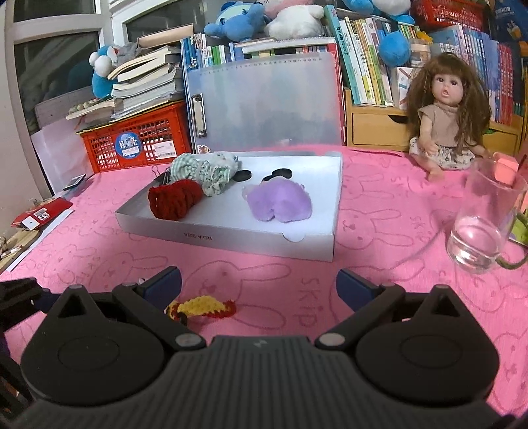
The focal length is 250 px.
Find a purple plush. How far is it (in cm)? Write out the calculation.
Position in the image: (281, 198)
Edges: (248, 204), (308, 195)
Apparent size = √((308 − 248)² + (204 − 195)²) = 61 px
Physical size ≈ 7.4 cm
Distance = focal length × physical size ÷ apparent size = 250 × 7.4 ÷ 61 = 30.3 cm
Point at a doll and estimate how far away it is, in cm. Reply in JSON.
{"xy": [448, 106], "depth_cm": 32.3}
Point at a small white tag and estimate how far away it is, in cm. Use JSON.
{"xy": [164, 149], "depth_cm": 56.6}
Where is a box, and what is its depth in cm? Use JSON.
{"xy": [210, 230], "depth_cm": 26.2}
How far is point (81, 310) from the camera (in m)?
0.065
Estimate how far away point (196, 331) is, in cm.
18.3
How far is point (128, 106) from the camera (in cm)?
51.1
